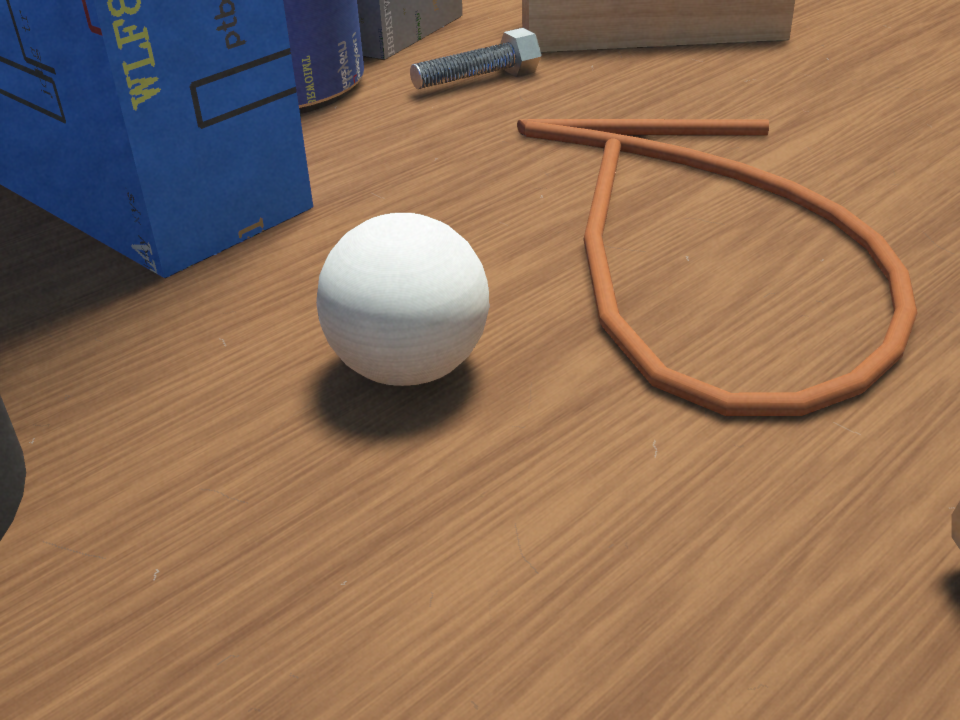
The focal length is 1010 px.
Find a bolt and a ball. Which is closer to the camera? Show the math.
Bolt: pixel (484, 61), depth ~ 39.2 cm
Ball: pixel (402, 299), depth ~ 21.4 cm
Comparison: 21.4 < 39.2
Closer: ball
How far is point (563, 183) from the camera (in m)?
0.325
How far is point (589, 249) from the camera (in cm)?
28.1
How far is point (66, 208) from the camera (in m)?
0.309
